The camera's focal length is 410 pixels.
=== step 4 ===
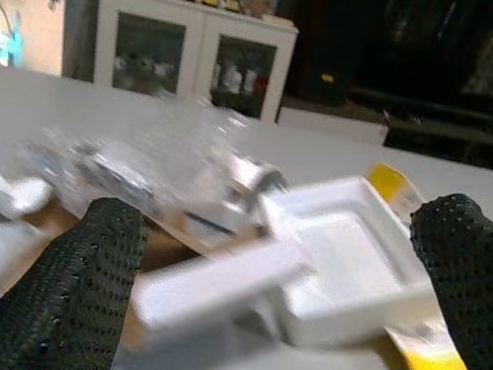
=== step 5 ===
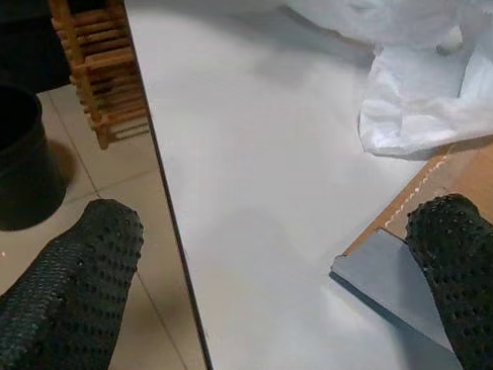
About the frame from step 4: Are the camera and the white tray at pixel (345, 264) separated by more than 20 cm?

yes

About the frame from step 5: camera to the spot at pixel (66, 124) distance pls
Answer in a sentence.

It's roughly 110.6 cm from the lens.

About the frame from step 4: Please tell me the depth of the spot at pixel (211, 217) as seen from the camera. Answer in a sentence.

It's roughly 31.4 cm from the lens.

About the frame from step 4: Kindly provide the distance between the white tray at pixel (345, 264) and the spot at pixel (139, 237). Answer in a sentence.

It comes to 21.0 cm.

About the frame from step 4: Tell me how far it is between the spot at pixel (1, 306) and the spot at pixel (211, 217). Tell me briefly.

25.2 cm

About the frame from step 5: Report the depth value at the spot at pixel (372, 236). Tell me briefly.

Somewhere near 11.7 cm.

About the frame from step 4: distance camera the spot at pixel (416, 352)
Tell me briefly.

Around 23.1 cm.

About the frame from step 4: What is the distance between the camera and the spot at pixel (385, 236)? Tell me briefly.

About 31.2 cm from the camera.

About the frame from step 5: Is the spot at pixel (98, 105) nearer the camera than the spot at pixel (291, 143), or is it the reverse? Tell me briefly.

The spot at pixel (291, 143), it seems.

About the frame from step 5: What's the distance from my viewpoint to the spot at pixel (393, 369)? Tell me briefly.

9.8 cm.

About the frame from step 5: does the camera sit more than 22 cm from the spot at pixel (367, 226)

no

